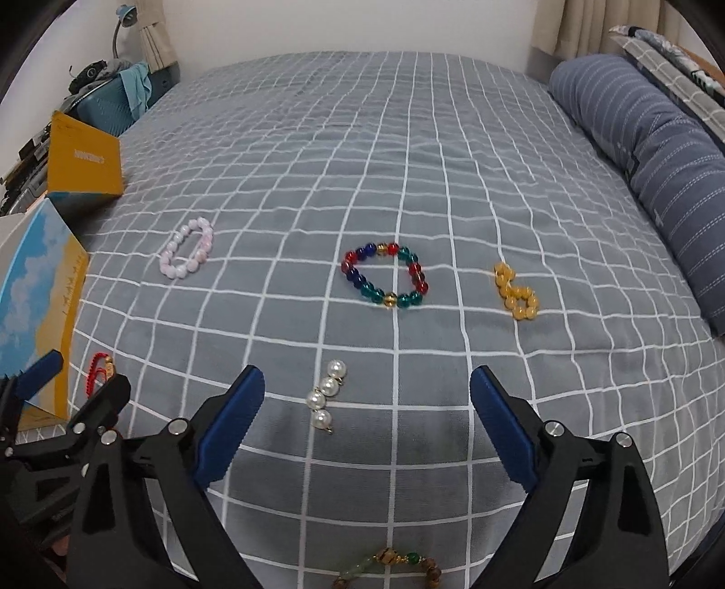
In three-dimensional space, how far apart are pixel column 206, row 293 and pixel column 491, row 250 (centimeters)? Just the number.

25.2

In three-dimensional space, how far apart are pixel column 398, row 411 and pixel column 467, row 79 (centimeters)? Just the number.

86.5

In three-dimensional space, how far apart are pixel column 234, row 202 and pixel column 485, row 361 (centimeters)? Just the number.

29.7

Depth reading at pixel column 410, row 453 (centimeters)? Just the number.

14.5

Check if pixel column 467, row 79 is closer to camera than pixel column 206, row 293. Answer yes or no.

no

Next: pixel column 398, row 411 or pixel column 234, row 202, which is closer to the camera?

pixel column 398, row 411

Quick one: depth of pixel column 485, row 361 (centimeters)? Just the number.

17.6

